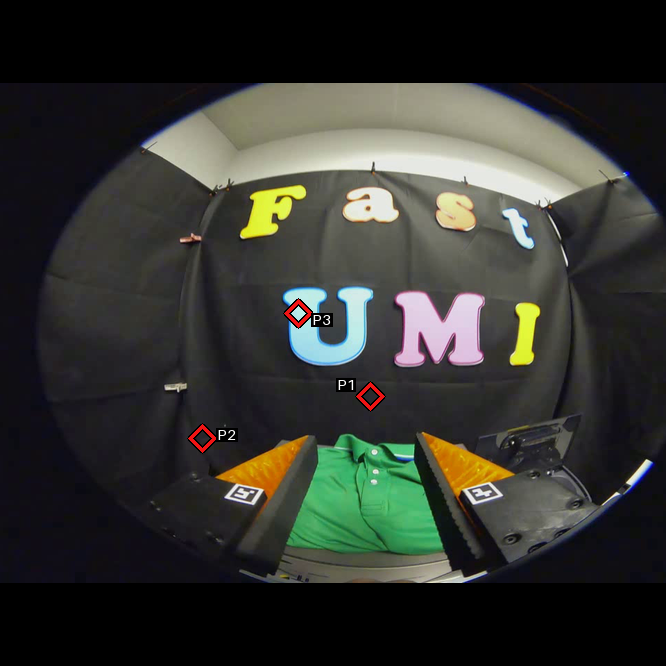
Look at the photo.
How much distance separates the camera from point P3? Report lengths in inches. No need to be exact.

33 inches

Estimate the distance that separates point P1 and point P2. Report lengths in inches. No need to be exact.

33 inches

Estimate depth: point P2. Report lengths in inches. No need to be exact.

33 inches

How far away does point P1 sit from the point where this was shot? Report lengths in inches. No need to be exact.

32 inches

